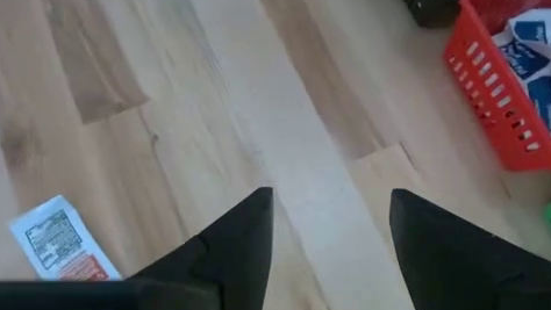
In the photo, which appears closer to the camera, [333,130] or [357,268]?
[357,268]

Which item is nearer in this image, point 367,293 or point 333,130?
point 367,293

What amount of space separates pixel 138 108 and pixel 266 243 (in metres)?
0.166

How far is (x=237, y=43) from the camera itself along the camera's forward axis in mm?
247

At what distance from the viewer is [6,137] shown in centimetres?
22.3

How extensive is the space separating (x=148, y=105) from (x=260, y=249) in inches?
6.70

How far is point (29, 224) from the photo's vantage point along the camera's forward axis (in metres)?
0.210

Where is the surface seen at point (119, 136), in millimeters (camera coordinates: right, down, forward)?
(-91, -11, 226)

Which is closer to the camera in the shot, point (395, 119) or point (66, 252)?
point (66, 252)

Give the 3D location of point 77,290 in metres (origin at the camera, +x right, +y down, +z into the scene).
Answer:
(-0.018, 0.013, 0.037)

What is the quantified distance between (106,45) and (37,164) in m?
0.082

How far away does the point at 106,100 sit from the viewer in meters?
0.232

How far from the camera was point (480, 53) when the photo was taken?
0.667 feet

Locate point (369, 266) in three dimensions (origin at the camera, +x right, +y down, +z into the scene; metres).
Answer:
(0.053, 0.062, 0.212)

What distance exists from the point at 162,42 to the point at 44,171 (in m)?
0.102

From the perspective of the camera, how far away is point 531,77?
21.6 centimetres

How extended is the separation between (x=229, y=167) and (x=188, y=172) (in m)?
0.023

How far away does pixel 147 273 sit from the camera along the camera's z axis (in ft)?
0.208

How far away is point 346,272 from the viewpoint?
0.691ft

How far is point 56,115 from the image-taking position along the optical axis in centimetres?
22.8
